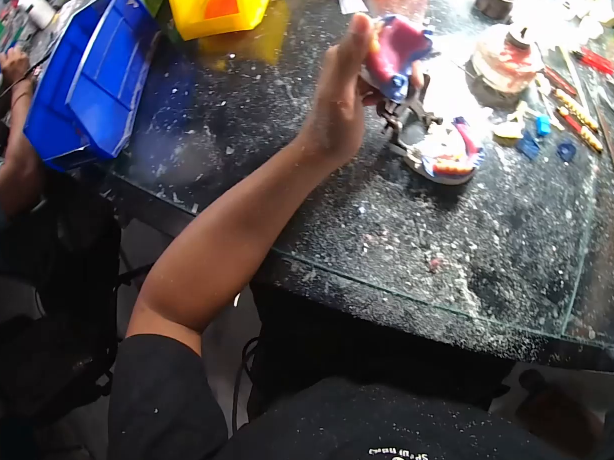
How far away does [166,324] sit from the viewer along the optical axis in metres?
0.242

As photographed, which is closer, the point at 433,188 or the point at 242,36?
the point at 433,188

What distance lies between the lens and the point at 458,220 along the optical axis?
259 mm

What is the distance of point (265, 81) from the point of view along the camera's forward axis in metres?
0.311

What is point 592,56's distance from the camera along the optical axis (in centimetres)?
22.7

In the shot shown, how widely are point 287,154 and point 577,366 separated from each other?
0.373 metres

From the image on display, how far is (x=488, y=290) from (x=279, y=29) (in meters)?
0.377

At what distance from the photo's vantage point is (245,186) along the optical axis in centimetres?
24.1

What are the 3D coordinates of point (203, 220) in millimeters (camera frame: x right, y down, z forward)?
(-85, -7, 242)

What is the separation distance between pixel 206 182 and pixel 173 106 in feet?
0.386

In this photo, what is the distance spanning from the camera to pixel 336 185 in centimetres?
28.4

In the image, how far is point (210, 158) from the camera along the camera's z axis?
312mm

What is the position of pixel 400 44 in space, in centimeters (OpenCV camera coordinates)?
(5.9, -13.0, 17.8)

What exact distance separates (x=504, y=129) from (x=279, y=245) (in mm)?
259

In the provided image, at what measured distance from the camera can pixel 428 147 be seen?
25.8 centimetres

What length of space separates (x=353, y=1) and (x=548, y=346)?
1.520 feet

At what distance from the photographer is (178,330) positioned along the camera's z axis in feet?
0.810

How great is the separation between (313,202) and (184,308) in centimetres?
15.3

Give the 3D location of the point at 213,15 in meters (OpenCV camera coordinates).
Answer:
(-0.137, -0.266, 0.310)
